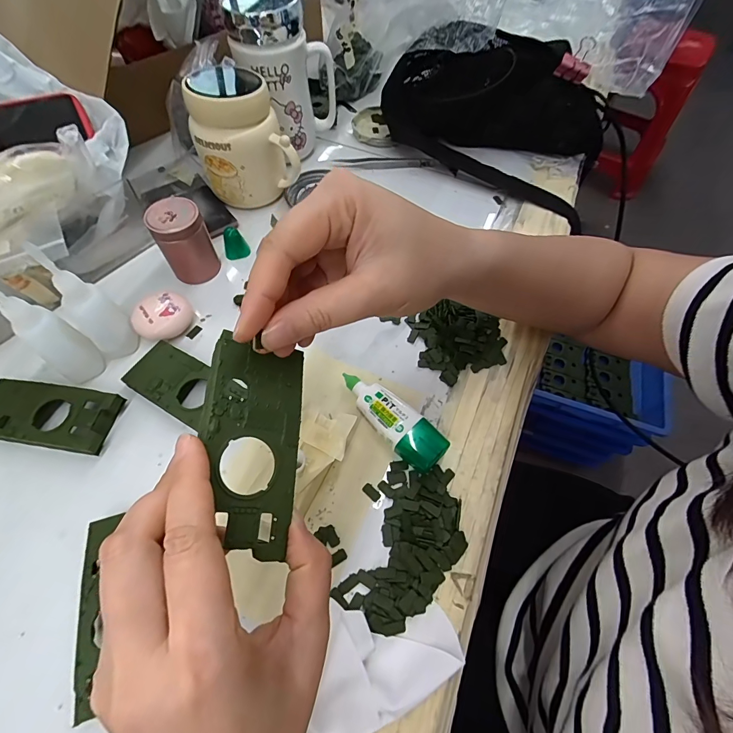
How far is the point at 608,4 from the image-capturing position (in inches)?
18.72

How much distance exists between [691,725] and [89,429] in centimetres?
37.4

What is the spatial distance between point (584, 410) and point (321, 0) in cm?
86.6

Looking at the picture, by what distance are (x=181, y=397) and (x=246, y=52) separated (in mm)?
332

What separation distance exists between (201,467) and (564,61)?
1.708 ft

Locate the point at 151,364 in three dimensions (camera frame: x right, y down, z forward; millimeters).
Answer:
(-177, -2, 305)

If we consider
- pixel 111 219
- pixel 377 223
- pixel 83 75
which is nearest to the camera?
pixel 377 223

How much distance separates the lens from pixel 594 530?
0.377m

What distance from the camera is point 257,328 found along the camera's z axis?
0.538 feet

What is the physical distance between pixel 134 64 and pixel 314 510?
1.748 ft

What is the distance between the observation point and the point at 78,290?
0.273 m

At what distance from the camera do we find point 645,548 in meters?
0.241

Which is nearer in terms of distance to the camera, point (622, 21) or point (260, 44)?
point (260, 44)

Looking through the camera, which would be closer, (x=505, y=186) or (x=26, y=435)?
(x=26, y=435)

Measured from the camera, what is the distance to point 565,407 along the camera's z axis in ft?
2.704

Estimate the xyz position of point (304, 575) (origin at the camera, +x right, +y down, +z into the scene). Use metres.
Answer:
(-0.027, 0.093, 0.165)

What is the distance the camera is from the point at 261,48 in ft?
1.149

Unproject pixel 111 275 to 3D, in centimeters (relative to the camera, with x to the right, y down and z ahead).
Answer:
(-24.3, -8.6, 35.3)

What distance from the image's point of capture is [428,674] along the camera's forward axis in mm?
220

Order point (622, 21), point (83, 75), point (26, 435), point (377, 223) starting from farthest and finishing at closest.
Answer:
point (622, 21) > point (83, 75) > point (26, 435) > point (377, 223)

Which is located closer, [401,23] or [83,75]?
[83,75]

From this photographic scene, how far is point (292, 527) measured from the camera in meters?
0.175

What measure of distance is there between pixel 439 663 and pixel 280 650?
12.7 centimetres
